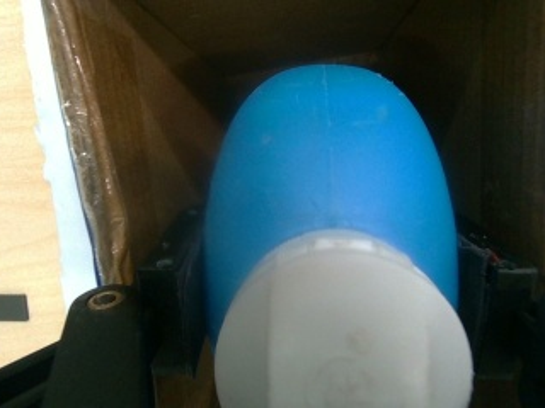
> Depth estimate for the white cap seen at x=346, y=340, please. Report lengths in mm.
around 54 millimeters
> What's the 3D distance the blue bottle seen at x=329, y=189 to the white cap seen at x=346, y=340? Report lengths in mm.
around 27 millimeters
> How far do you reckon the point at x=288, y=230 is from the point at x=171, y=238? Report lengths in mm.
around 28 millimeters
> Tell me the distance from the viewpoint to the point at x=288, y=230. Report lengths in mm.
around 68 millimeters
